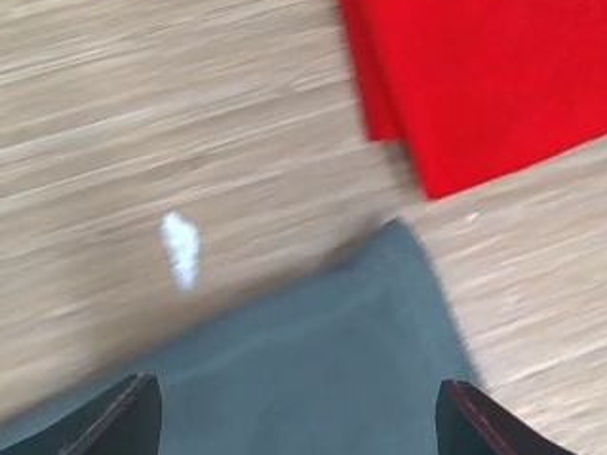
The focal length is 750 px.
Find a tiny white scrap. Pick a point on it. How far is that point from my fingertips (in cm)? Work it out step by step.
Where the fingertips would meet: at (293, 397), depth ≈ 14.9 cm
Tiny white scrap: at (179, 233), depth ≈ 28.3 cm
Forward = object depth - fingertip depth = 28.3 - 14.9 = 13.4 cm
Right of the fingertips ≈ -4.6 cm
Down from the fingertips ≈ -4.6 cm
Total distance = √(forward² + right² + down²) = √(13.4² + (-4.6)² + (-4.6)²) = 14.9 cm
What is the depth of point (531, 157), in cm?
27.7
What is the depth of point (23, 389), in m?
0.27
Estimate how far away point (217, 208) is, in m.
0.28
